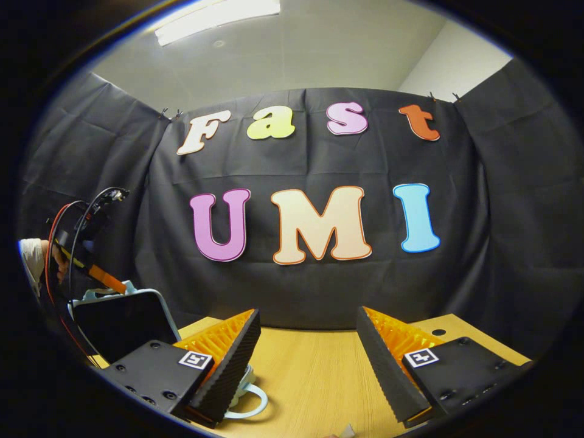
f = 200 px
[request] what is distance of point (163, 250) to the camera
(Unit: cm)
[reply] around 77.3 cm
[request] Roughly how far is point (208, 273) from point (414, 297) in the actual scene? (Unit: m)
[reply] around 0.827 m
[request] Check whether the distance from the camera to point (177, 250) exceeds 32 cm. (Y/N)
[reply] Y
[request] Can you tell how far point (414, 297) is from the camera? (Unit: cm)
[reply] around 58.3 cm
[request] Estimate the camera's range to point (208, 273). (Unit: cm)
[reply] around 72.0 cm
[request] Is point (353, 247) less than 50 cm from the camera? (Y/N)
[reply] N
